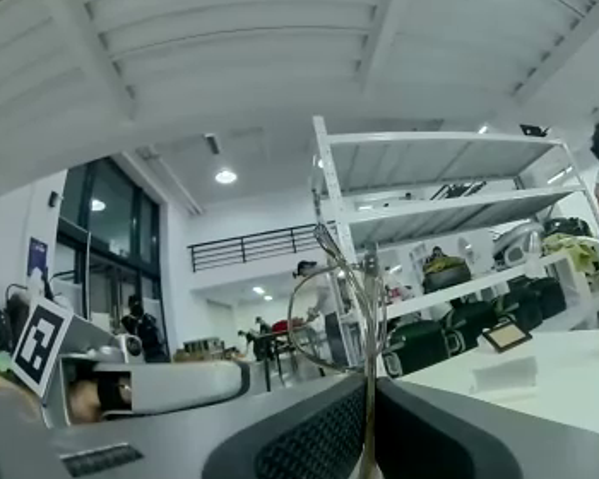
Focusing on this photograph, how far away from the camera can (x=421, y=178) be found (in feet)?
5.573

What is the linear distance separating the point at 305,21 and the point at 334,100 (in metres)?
0.643

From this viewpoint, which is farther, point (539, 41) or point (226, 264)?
point (226, 264)

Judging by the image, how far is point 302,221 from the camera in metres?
6.582

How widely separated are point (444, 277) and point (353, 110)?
1.619 meters

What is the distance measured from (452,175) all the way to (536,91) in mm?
1643

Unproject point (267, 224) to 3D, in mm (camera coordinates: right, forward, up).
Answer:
(-812, 6748, 369)

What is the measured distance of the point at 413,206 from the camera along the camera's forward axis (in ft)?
3.480

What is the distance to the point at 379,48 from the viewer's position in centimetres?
149.7

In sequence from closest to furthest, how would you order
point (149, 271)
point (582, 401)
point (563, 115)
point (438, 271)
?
point (582, 401) < point (438, 271) < point (563, 115) < point (149, 271)

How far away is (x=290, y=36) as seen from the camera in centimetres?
161.7

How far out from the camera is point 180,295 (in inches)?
243.95

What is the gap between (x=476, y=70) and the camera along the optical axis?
1805 mm

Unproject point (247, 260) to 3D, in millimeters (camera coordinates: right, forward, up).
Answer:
(-1321, 6675, -532)

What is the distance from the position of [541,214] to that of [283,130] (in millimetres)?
4514

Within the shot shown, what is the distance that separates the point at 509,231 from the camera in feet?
4.250

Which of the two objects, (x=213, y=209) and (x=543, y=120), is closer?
(x=543, y=120)
